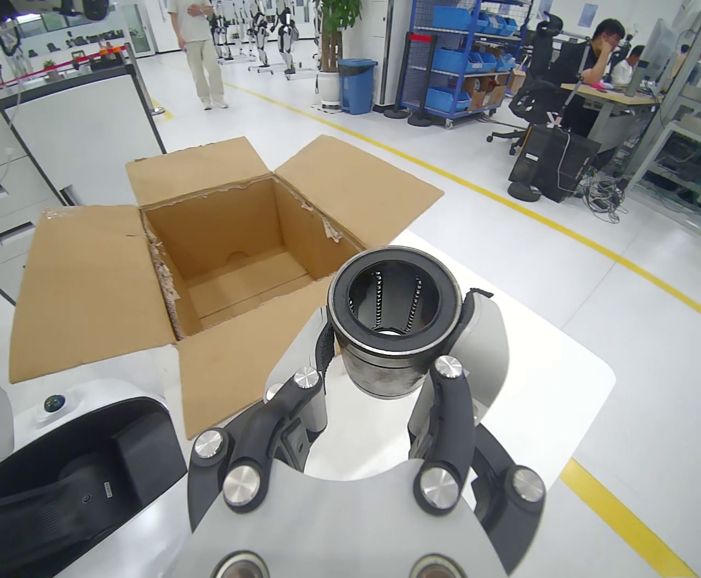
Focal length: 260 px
[request] How much distance separates the camera from the spot at pixel 475,120 in metres?
[reply] Approximately 3.59 m.
[request] Check whether the distance from the camera to the spot at pixel 343,107 is below 6 m.
[reply] Yes.
[request] what depth is the spot at pixel 112,181 at
Measure in metres.
[reply] Approximately 0.88 m.
[request] Judging from the image, how far is the spot at pixel 581,369 from the spot at pixel 359,118 in metres?
[reply] Approximately 3.78 m.
[request] From the camera, how far is the spot at pixel 270,77 in metres?
[reply] Approximately 4.27 m.
[request] How far off is the spot at pixel 475,120 from the spot at pixel 388,168 in metres?
[reply] Approximately 4.19 m.
